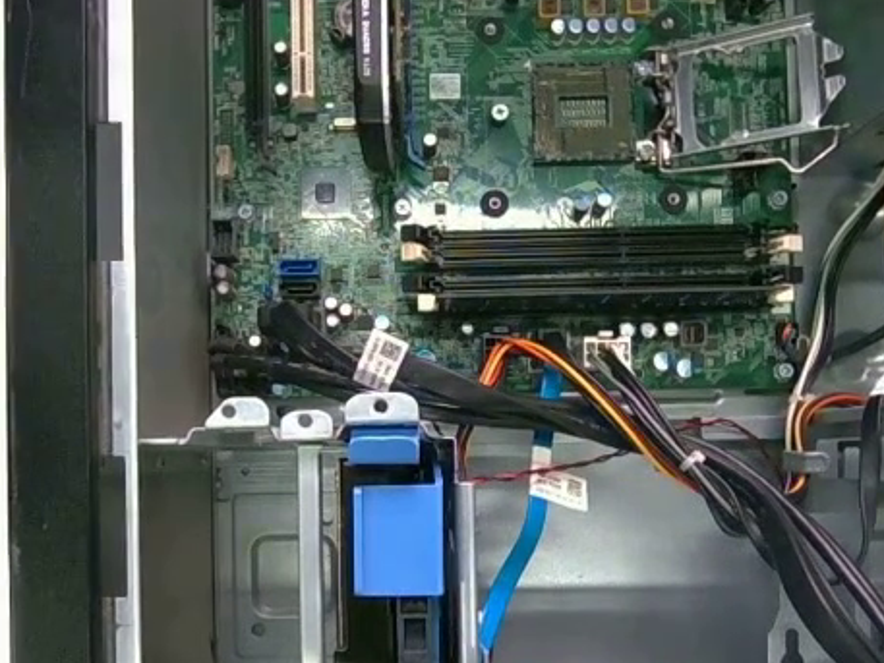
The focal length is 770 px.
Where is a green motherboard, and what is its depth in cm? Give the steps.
Location: (523, 111)
Edge pixels: (213, 178), (790, 178)
Size in pixels = 790 - 213 = 577 px
Physical size ≈ 24.3 cm
Depth = focal length · physical size / size in pixels = 770 · 24.3 / 577 = 32.4 cm
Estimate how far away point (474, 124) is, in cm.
32.5
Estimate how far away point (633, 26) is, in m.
0.32
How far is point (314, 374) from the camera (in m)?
0.27
